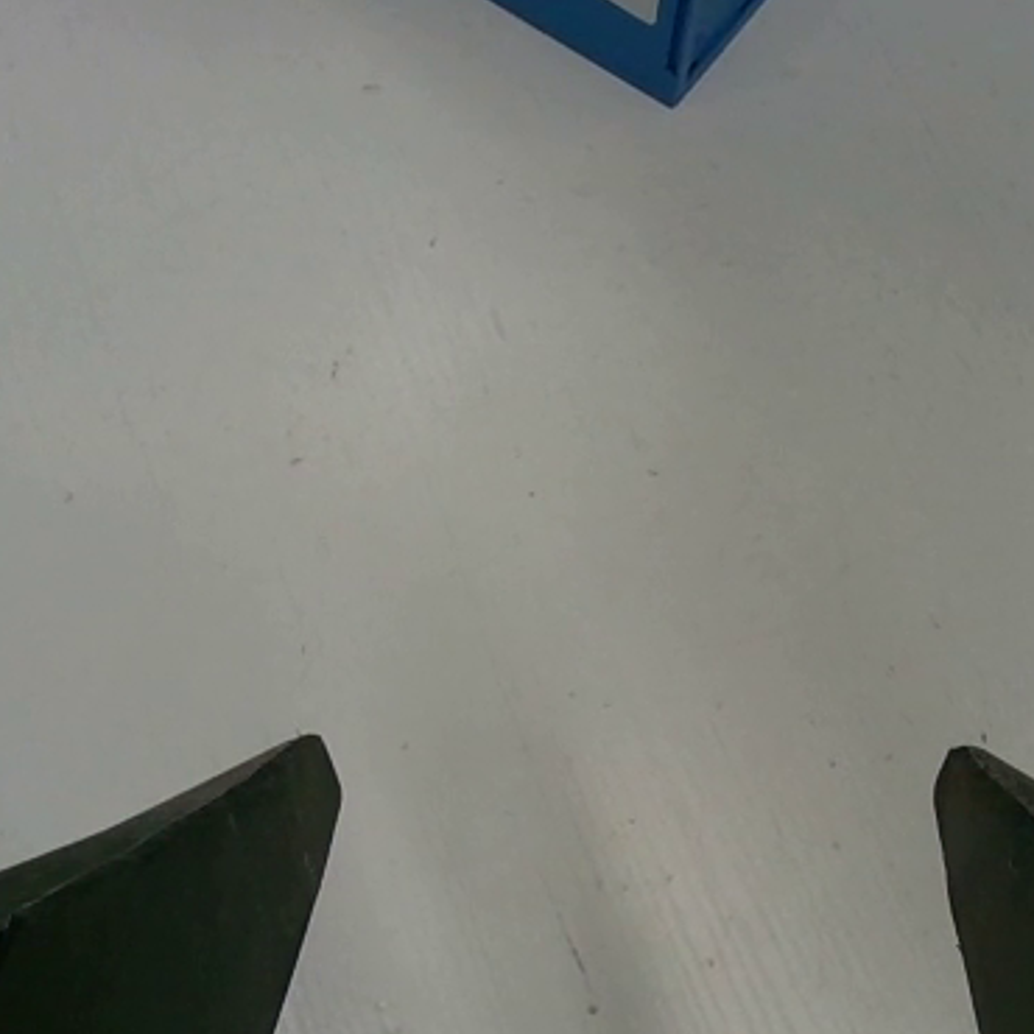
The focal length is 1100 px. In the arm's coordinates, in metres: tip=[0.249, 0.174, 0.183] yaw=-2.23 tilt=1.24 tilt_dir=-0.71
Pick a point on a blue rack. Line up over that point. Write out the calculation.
Blue rack: pixel (655, 29)
Going straight down, the gripper lands at: (567, 913)
Gap right in the image ≈ 0.014 m
Gap up in the image ≈ 0.287 m
Image right, in the arm's axes = (cos(yaw), sin(yaw)) = (cos(-2.23), sin(-2.23)) = (-0.612, -0.790)
Image up, in the arm's axes = (-sin(yaw), cos(yaw)) = (0.790, -0.612)
Move = gap right × image right + gap up × image up = 0.014 × (-0.612, -0.790) + 0.287 × (0.790, -0.612) = (0.218, -0.187) m
Goal = tip + move = (0.249, 0.174) + (0.218, -0.187) = (0.467, -0.013) m
Distance to move = √(0.218² + (-0.187)²) = 0.287 m
Lined up already (within 0.02 m)? 0.287 ≥ 0.02, so no
